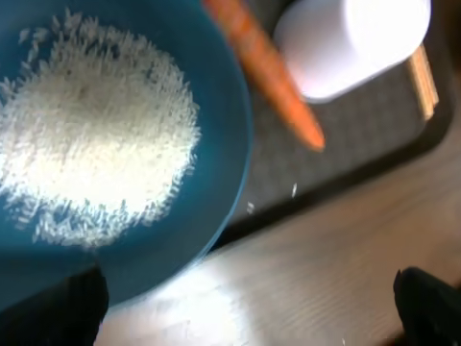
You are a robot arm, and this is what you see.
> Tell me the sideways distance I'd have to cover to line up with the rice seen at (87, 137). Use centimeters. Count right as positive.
-10.4
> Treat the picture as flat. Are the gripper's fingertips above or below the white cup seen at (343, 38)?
Below
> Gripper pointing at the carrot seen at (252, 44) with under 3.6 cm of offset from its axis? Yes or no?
No
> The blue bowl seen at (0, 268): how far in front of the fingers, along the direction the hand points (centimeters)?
7.1
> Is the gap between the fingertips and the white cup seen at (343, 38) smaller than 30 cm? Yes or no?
Yes
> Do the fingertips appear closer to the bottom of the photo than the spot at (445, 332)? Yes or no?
No
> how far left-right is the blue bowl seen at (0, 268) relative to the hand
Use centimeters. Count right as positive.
-15.1
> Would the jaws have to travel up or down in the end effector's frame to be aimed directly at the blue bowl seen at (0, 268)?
down
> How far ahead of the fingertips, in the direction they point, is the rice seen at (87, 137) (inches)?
4.6
